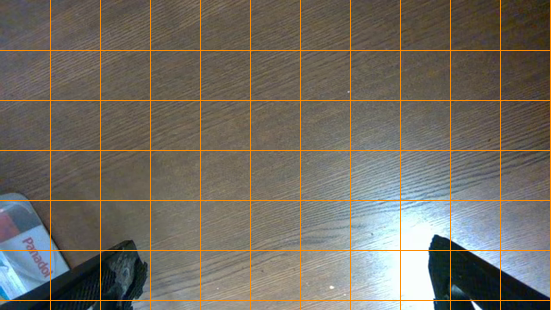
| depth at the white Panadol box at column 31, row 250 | 30 centimeters |
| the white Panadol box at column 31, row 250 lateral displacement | left 26 centimeters |
